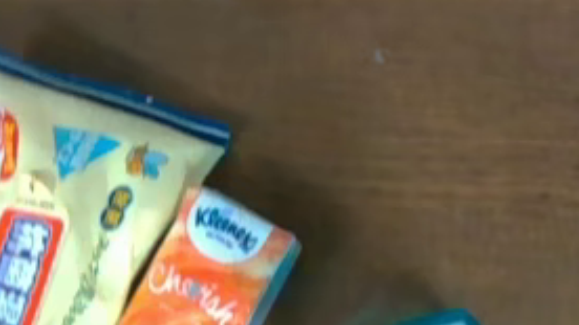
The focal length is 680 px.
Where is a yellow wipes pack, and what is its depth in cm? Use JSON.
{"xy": [76, 158], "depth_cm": 29.9}
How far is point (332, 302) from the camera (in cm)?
31.0
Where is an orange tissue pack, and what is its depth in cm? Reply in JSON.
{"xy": [225, 256], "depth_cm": 28.8}
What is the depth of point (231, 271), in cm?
28.7
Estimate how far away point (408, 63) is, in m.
0.32
